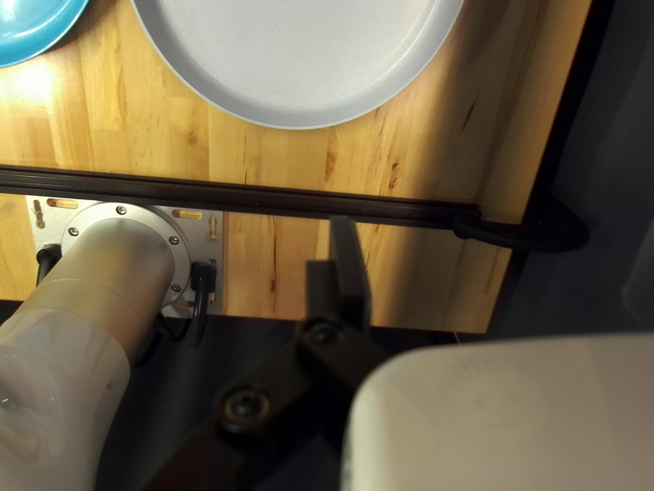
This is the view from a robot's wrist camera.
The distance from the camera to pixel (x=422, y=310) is 52.7 cm.
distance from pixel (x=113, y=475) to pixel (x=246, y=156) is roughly 38.9 cm
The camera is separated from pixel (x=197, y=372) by 61.6 cm.
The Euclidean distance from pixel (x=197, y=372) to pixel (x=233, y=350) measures 5.3 cm.
